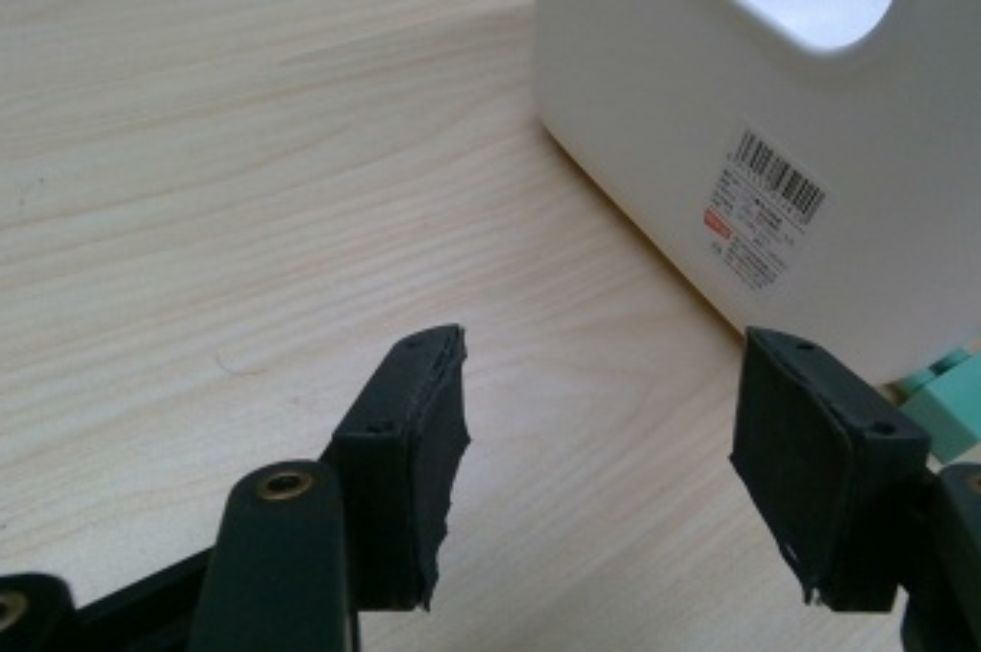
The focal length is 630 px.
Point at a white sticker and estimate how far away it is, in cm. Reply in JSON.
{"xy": [766, 203], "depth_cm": 14.7}
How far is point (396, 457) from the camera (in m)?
0.07
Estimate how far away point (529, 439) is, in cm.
16.3
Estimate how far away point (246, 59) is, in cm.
24.5
